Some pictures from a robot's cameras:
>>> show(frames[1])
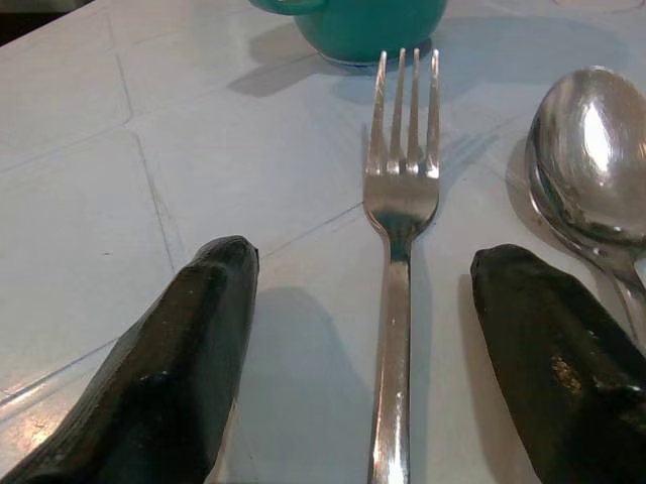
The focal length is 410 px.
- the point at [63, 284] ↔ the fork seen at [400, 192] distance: 0.104 metres
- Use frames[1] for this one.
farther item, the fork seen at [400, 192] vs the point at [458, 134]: The point at [458, 134]
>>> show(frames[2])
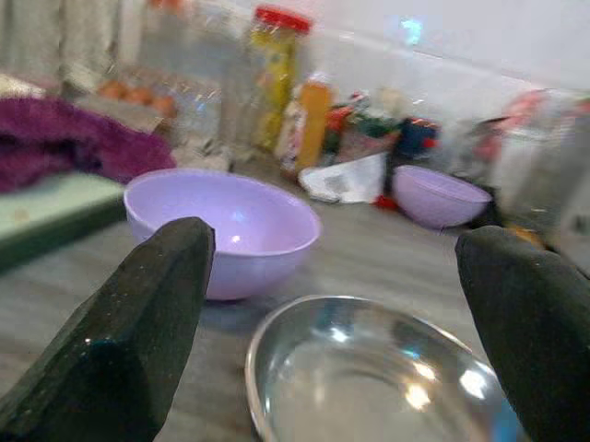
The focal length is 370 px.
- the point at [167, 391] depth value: 0.072 metres
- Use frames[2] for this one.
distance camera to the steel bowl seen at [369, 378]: 0.228 metres
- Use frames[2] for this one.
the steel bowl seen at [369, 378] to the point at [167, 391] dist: 0.184 metres
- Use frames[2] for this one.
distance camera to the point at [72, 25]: 0.793 metres
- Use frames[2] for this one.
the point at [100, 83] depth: 0.819 metres
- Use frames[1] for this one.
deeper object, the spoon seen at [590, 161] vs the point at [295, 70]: The point at [295, 70]
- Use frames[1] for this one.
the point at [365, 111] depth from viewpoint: 0.168 metres
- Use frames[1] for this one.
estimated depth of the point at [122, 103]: 0.195 metres
